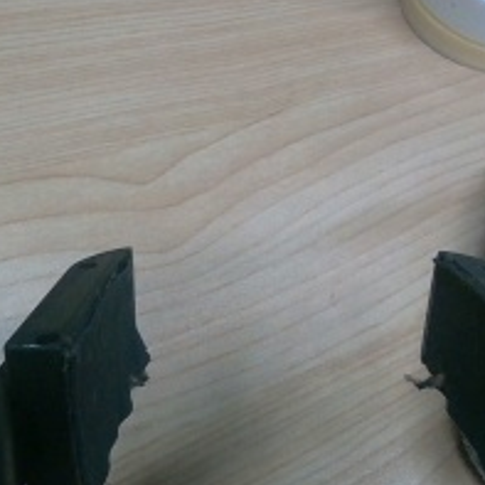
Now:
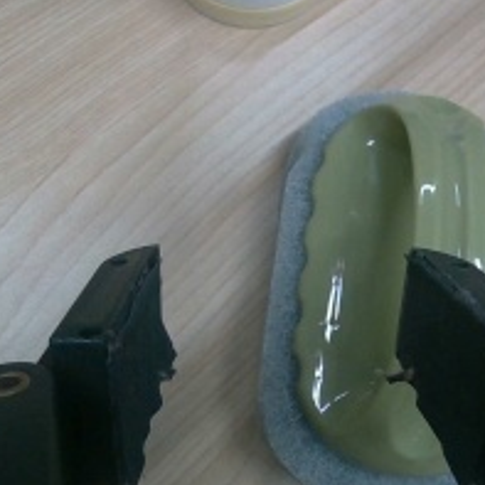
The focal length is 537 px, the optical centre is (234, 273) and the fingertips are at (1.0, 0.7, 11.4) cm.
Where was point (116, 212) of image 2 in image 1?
[324, 173]
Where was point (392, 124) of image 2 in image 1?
out of view
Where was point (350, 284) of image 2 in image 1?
out of view
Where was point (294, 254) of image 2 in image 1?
out of view
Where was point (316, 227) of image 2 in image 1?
out of view
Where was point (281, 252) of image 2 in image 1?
out of view
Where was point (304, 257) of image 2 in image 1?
out of view
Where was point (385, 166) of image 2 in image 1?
out of view
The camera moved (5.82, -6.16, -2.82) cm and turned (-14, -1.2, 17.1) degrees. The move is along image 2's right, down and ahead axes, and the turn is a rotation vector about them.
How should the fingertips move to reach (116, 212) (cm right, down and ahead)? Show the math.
Same point in image 1: (324, 173)
Lens distortion: small
With the camera's turn undone = (324, 173) rotated by (14, 1.2, -17.1) degrees = (287, 2)
Parallax in y = 2 - 212 = -210 px
Pixels from centre = 2 - 273 = -271 px
Depth = (focal length * move down - pixels from centre * move ahead) / parallax = (537 * (-6.16) - (-271) * (-2.82)) / (-210) = (-3307.92 - 764.22) / (-210) = -4072.14 / (-210) = 19.4 cm
Right of the camera = (x - centre x) * depth / focal length = (116 - 234) * 19.4 / 537 = -4.3 cm
Down from the camera = (y - centre y) * depth / focal length = (212 - 273) * 19.4 / 537 = -2.2 cm
Offset = (right, down, depth) - fingertips = (-4.3, -2.2, 19.4) - (1.0, 0.7, 11.4) = (-5.3, -2.9, 8.0) cm
Between the fingers? no
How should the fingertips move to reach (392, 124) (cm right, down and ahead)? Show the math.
Same point in image 1: out of view, so can't triangulate
Depth by eye ≈ 15.8 cm
Right of the camera = (x - centre x) * depth / focal length = (392 - 234) * 15.8 / 537 = 4.6 cm
Down from the camera = (y - centre y) * depth / focal length = (124 - 273) * 15.8 / 537 = -4.4 cm
Offset = (right, down, depth) - fingertips = (4.6, -4.4, 15.8) - (1.0, 0.7, 11.4) = (3.6, -5.1, 4.4) cm
Between the fingers? no
